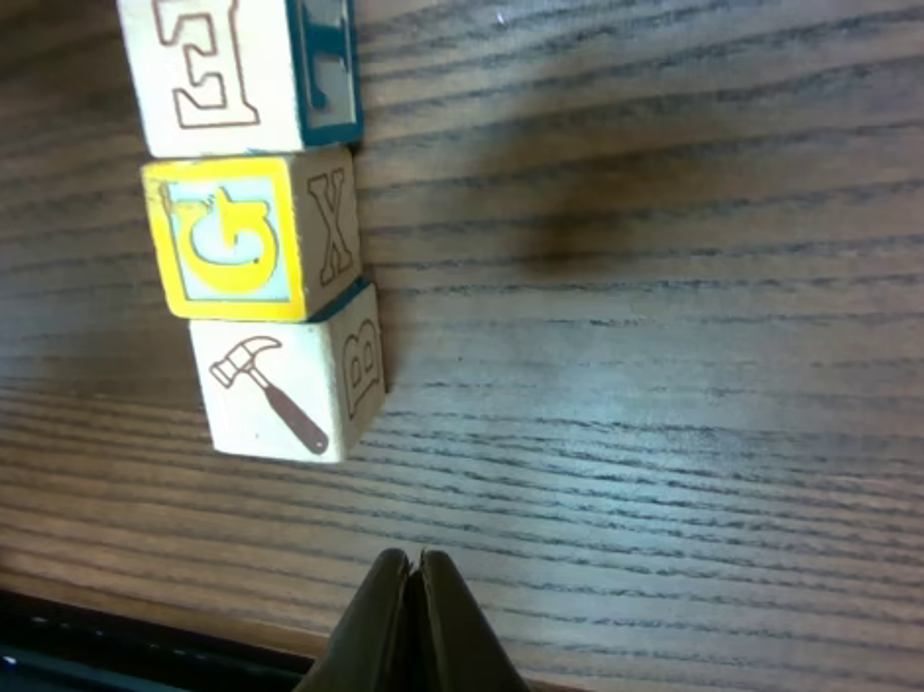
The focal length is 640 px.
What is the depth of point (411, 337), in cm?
14.7
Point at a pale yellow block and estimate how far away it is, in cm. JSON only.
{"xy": [252, 215], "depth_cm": 11.2}
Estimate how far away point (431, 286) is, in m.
0.141
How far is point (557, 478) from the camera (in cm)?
15.0
